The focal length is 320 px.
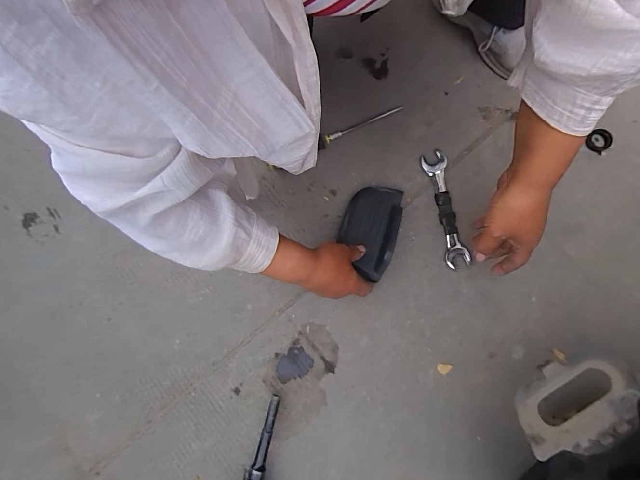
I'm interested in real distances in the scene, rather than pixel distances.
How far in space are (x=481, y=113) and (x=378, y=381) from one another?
484 mm

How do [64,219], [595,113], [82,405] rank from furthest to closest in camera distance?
[64,219]
[82,405]
[595,113]

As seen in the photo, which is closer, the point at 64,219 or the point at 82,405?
the point at 82,405

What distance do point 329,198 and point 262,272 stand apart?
23.3 cm

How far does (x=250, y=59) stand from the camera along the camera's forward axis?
0.195 meters

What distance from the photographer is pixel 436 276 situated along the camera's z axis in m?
0.528

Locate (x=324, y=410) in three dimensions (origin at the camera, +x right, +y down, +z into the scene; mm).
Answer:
(6, 265, 501)

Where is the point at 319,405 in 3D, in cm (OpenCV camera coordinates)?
(0.0, 25.7, 50.2)

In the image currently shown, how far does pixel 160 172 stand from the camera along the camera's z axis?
0.254 metres

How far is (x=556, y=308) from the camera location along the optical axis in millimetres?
514

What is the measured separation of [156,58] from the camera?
6.55 inches

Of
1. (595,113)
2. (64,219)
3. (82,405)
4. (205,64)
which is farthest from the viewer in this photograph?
(64,219)

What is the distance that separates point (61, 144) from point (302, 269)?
0.246 metres

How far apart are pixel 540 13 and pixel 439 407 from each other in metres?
0.498

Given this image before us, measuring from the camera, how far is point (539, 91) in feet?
0.954

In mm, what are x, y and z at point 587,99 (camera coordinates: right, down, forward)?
(225, -118, 271)

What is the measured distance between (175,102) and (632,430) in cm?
47.2

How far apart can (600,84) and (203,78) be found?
299mm

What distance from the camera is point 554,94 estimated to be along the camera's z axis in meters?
0.281

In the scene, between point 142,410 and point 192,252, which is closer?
point 192,252

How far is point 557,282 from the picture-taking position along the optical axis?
1.721ft

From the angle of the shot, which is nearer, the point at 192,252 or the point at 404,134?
the point at 192,252

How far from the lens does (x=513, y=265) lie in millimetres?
418
